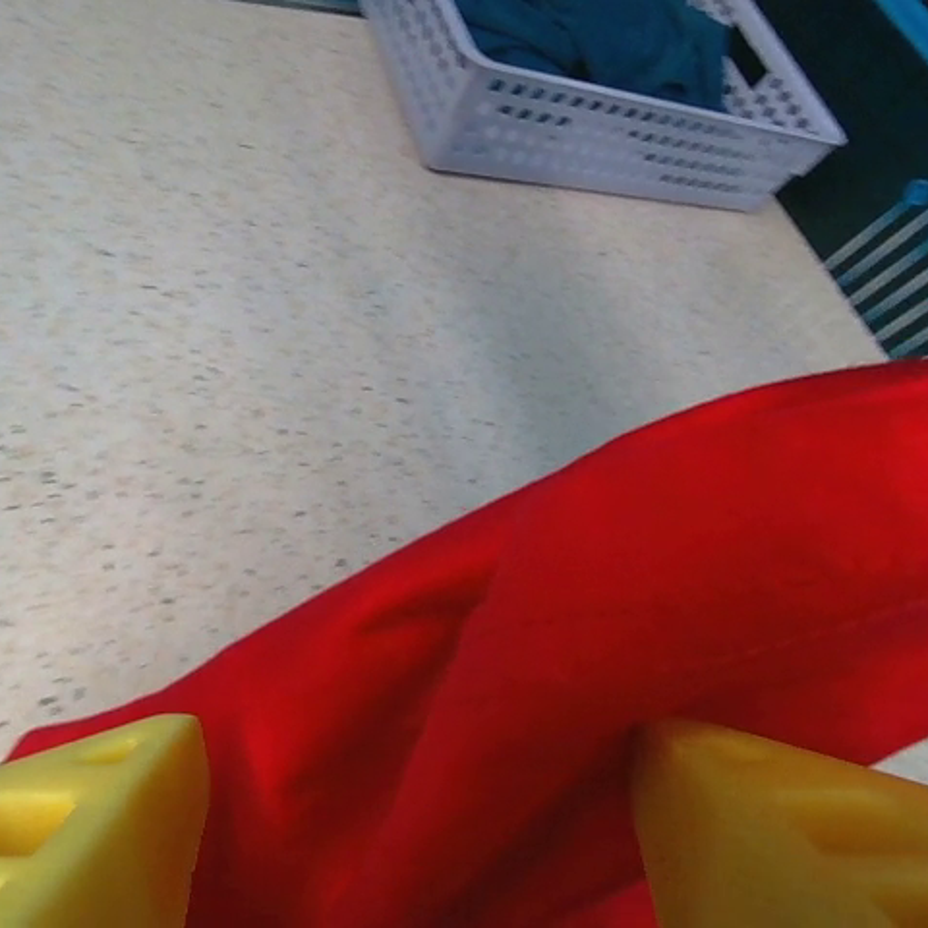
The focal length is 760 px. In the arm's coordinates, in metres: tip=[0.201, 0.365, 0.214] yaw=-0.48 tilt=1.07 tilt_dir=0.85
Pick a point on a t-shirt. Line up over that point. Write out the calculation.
T-shirt: pixel (714, 561)
Spot straight below the gripper: (172, 869)
Offset right in the picture ≈ 0.024 m
Offset up in the picture ≈ 0.017 m
Picture right, in the arm's axes = (cos(yaw), sin(yaw)) = (cos(-0.48), sin(-0.48)) = (0.887, -0.462)
Picture up, in the arm's axes = (-sin(yaw), cos(yaw)) = (0.462, 0.887)
Move = offset right × picture right + offset up × picture up = 0.024 × (0.887, -0.462) + 0.017 × (0.462, 0.887) = (0.029, 0.004) m
New position = tip + move = (0.201, 0.365) + (0.029, 0.004) = (0.230, 0.369) m
Length of the move = √(0.029² + 0.004²) = 0.029 m
Already lined up (within 0.02 m)? 0.029 ≥ 0.02, so no
